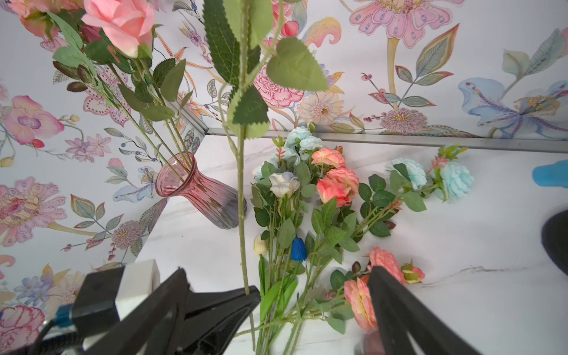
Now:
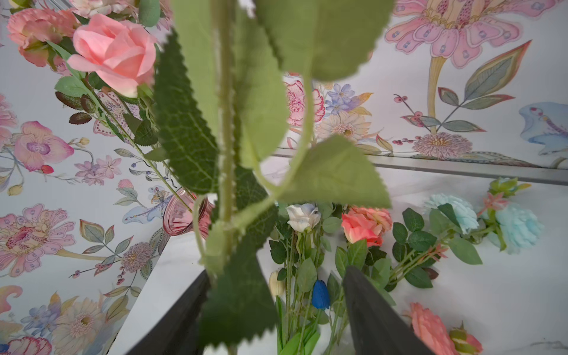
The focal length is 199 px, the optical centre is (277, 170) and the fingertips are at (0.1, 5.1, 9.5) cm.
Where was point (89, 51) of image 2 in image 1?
[98, 12]
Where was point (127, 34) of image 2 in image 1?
[130, 0]
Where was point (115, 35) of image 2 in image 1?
[121, 0]
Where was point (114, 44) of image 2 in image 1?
[121, 7]
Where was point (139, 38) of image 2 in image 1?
[139, 4]
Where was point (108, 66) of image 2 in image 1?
[116, 24]
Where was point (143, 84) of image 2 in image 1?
[143, 44]
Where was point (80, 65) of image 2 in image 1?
[92, 21]
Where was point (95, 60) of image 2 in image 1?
[104, 19]
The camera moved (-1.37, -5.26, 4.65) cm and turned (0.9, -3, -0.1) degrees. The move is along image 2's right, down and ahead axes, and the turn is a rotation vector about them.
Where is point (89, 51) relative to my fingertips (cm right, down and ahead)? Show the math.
In image 1: (98, 12)
Lens distortion: small
Without the rotation = (98, 12) rotated by (-0.9, 3, 0.1) degrees = (118, 23)
Parallax in x = 118 - 89 = 29 px
Pixels from centre = 118 - 277 = -159 px
Depth = (focal length * move right - pixels from centre * move ahead) / parallax = (199 * (-1.37) - (-159) * 4.65) / 29 = (-272.63 - (-739.35)) / 29 = 466.72 / 29 = 16.1 cm
Right of the camera: about -15.3 cm
Down from the camera: about -9.0 cm
From the fingertips = (right, down, depth) - fingertips = (-15.3, -9.0, 16.1) - (0.1, 5.1, 9.5) = (-15.4, -14.1, 6.6) cm
Between the fingers? no
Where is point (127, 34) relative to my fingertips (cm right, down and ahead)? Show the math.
In image 1: (130, 0)
Lens distortion: small, but non-square pixels can throw off triangulation
Estimated depth: about 16.0 cm
Right of the camera: about -12.2 cm
Down from the camera: about -10.2 cm
From the fingertips = (right, down, depth) - fingertips = (-12.2, -10.2, 16.0) - (0.1, 5.1, 9.5) = (-12.3, -15.3, 6.5) cm
Between the fingers? no
